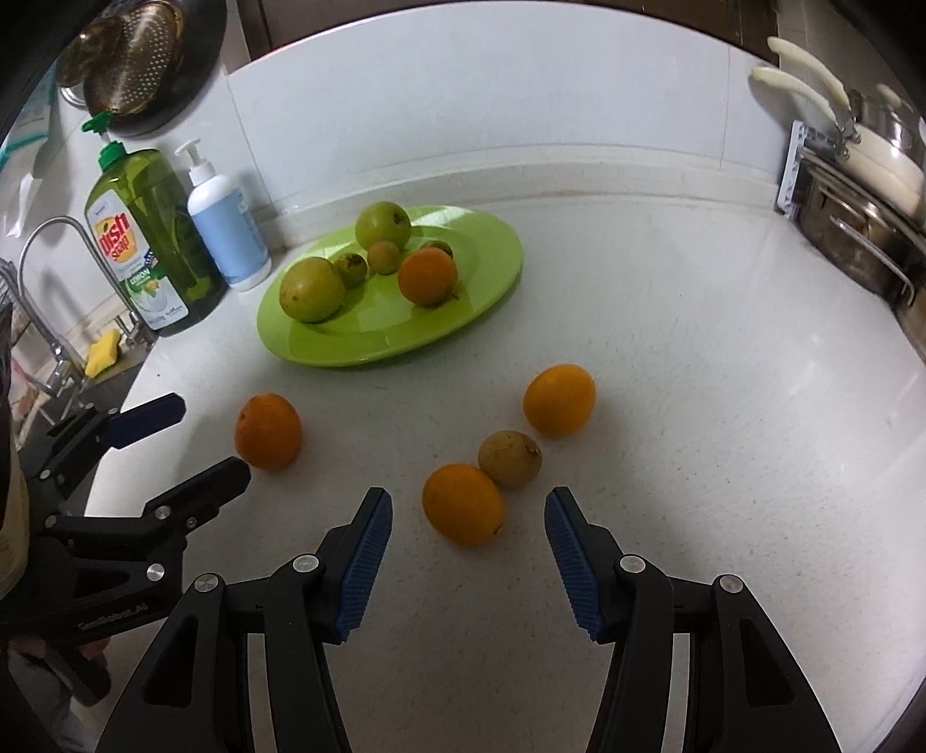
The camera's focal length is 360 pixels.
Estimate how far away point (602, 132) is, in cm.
30.5
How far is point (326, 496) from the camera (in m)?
0.170
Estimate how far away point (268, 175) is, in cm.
30.6
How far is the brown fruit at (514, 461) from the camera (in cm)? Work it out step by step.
Real size ≈ 2.7 cm
Endpoints: (488, 437), (533, 478)
Size in pixels = sqrt((533 - 488)^2 + (478 - 437)^2) = 61 px
Distance from the camera = focal length * real size / size in pixels = 360 * 2.7 / 61 = 15.9 cm
